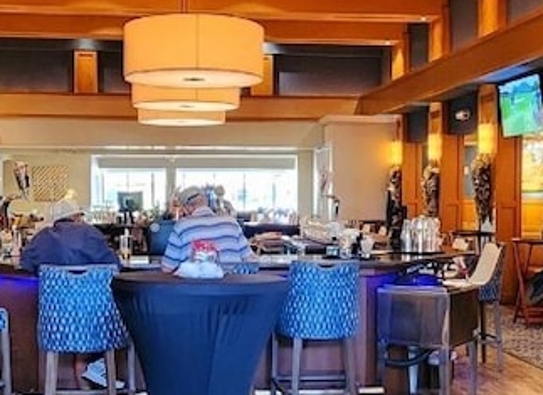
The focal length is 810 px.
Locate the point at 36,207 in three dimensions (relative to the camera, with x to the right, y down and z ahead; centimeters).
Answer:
(-481, 21, 1649)

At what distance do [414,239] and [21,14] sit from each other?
10093 millimetres

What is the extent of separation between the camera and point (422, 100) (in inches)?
511

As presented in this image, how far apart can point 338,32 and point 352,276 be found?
1018 cm

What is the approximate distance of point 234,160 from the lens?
17.8 m

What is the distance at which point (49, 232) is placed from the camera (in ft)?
16.5

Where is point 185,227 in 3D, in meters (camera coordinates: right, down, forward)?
(-0.52, 0.19, 4.93)

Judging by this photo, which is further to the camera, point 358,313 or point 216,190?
point 216,190

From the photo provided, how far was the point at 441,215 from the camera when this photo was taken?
13.1 metres

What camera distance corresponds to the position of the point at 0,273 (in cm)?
528

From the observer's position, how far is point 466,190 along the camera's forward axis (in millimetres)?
14090

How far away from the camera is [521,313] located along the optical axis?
9.65 m

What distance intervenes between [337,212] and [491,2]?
470cm

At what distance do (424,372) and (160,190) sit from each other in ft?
40.7

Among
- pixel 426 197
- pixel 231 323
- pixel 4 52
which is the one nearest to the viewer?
pixel 231 323

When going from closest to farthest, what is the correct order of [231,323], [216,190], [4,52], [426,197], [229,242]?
[231,323] < [229,242] < [216,190] < [426,197] < [4,52]

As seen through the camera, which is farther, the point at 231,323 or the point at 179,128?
the point at 179,128

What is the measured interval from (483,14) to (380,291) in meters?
6.84

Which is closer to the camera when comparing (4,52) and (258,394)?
(258,394)

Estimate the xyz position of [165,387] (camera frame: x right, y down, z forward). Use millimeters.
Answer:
(-380, 681, 2870)

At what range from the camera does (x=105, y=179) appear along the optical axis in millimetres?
17382

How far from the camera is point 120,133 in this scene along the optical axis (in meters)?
16.1

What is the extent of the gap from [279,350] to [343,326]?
0.72 meters
